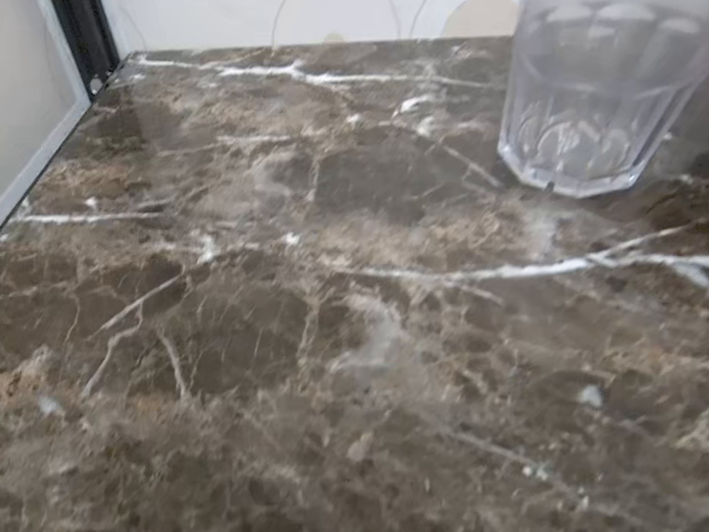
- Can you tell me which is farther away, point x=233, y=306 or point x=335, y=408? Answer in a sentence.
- From the camera's viewpoint, the farther of point x=233, y=306 and point x=335, y=408 is point x=233, y=306.
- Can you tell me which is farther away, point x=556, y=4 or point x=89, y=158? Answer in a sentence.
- From the camera's viewpoint, the farther of point x=556, y=4 and point x=89, y=158 is point x=89, y=158.
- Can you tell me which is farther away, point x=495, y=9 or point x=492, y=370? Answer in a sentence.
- From the camera's viewpoint, the farther of point x=495, y=9 and point x=492, y=370 is point x=495, y=9.
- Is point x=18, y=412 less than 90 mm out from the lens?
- No.
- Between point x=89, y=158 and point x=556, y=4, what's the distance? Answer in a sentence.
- Measured in 3D, the distance from point x=89, y=158 to point x=556, y=4 is 259 mm.
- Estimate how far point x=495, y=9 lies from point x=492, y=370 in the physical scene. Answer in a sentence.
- A string stretched from point x=492, y=370 to point x=495, y=9 would measure 306 mm.
